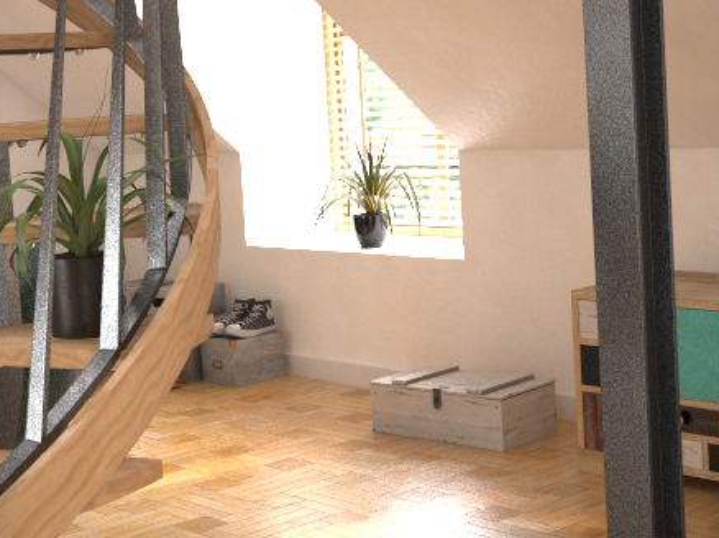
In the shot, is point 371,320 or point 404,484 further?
point 371,320

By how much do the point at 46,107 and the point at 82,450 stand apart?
5394mm

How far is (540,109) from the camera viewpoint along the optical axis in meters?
5.53

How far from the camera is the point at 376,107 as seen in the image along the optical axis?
24.3ft

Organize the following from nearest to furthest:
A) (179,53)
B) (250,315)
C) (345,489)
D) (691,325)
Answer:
(179,53) → (691,325) → (345,489) → (250,315)

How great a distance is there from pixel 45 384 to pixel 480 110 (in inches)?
132

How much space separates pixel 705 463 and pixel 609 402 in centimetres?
130

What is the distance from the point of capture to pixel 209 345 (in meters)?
6.95

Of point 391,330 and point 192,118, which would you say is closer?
point 192,118

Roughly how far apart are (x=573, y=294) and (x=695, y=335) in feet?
1.60

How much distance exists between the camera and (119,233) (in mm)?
2843

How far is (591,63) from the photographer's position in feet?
11.4

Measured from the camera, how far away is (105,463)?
2.73 meters

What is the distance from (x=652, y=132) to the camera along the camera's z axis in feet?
11.6

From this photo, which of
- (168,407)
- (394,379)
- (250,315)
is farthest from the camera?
(250,315)

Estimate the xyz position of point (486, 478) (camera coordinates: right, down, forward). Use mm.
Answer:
(437, 720, 5103)

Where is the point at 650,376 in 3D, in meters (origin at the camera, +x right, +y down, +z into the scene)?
(0.71, 0.26, 3.61)

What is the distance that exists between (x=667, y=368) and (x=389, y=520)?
1365 mm

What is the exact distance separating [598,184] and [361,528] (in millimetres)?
1580

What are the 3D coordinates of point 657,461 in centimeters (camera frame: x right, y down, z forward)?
(73, 47, 365)

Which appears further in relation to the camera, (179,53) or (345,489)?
(345,489)

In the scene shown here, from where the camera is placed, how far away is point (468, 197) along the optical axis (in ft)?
20.1

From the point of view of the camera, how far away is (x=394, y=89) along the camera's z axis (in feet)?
24.0
